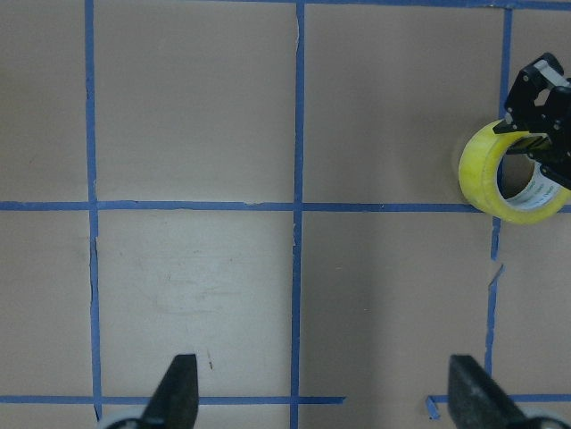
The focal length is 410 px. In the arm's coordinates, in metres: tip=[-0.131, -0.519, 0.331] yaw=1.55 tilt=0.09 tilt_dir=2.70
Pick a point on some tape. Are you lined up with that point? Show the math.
Tape: at (542, 198)
Spot straight below the gripper: (290, 255)
Gap right in the image ≈ 0.278 m
Gap up in the image ≈ 0.063 m
Image right, in the arm's axes = (cos(yaw), sin(yaw)) = (cos(1.55), sin(1.55)) = (0.021, 1.000)
Image up, in the arm's axes = (-sin(yaw), cos(yaw)) = (-1.000, 0.021)
Move = gap right × image right + gap up × image up = 0.278 × (0.021, 1.000) + 0.063 × (-1.000, 0.021) = (-0.057, 0.279) m
Goal = tip + move = (-0.131, -0.519) + (-0.057, 0.279) = (-0.188, -0.240) m
Distance to move = √((-0.057)² + 0.279²) = 0.285 m
Lined up (within 0.02 m)? 0.285 ≥ 0.02, so no
